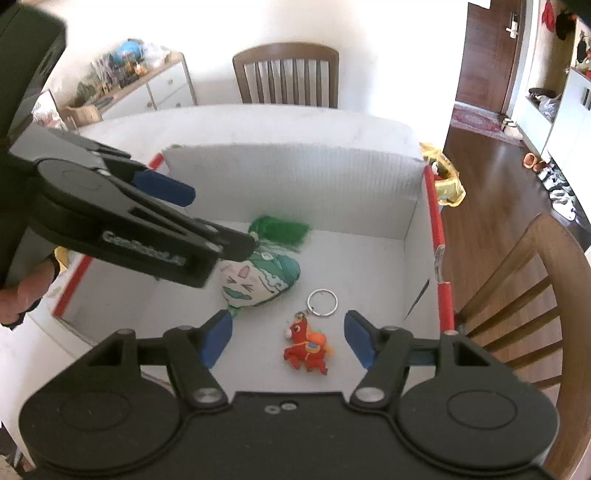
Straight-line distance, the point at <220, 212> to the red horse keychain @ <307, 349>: 0.19 m.
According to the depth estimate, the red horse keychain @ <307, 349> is 0.22 m from the camera.
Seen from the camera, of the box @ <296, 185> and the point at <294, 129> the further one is the point at <294, 129>.
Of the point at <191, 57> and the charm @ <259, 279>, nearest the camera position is the charm @ <259, 279>.
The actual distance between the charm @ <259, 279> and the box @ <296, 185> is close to 0.10 m.
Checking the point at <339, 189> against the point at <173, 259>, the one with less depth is the point at <173, 259>.
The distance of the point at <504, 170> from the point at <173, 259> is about 2.20 m.
